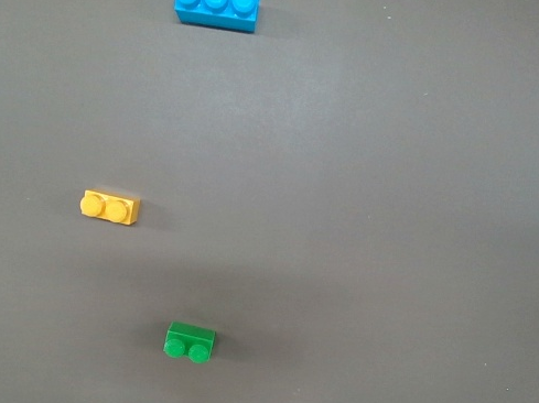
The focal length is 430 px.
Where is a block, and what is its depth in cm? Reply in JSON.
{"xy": [221, 10], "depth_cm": 47.8}
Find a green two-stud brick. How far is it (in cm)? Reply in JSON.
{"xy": [192, 340], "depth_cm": 56.5}
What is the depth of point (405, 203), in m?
0.560
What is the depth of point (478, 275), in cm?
57.8
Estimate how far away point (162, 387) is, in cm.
62.5
